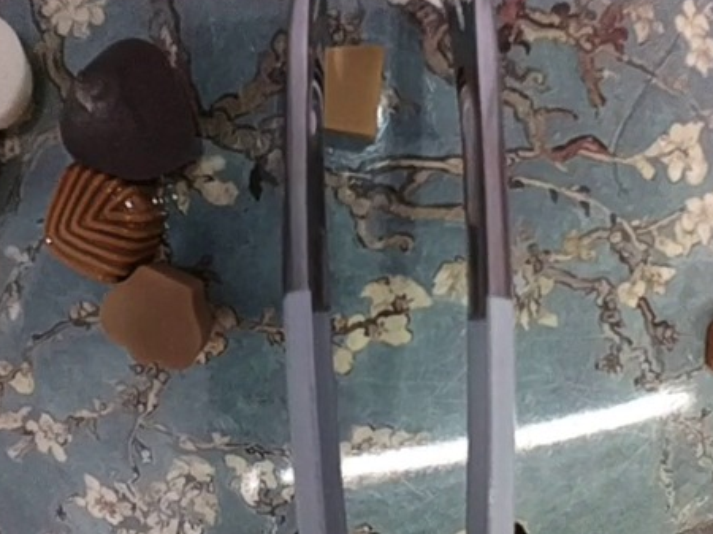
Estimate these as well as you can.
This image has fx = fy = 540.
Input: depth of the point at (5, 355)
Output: Roughly 0.139 m.
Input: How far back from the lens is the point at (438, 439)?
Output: Roughly 0.151 m.
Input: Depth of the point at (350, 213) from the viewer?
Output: Roughly 0.139 m.
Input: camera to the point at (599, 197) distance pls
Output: Roughly 0.143 m.
